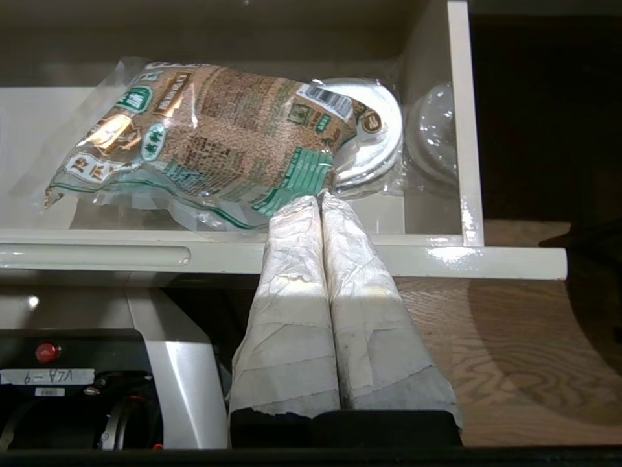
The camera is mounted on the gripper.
the spot at pixel (560, 74) rearward offset from the spot at pixel (151, 167) - 26.3 in.
the spot at pixel (470, 357) distance from lens - 31.1 in.
camera range to the spot at pixel (6, 254) - 7.1 in.
the spot at pixel (452, 169) depth from viewpoint - 10.9 in.
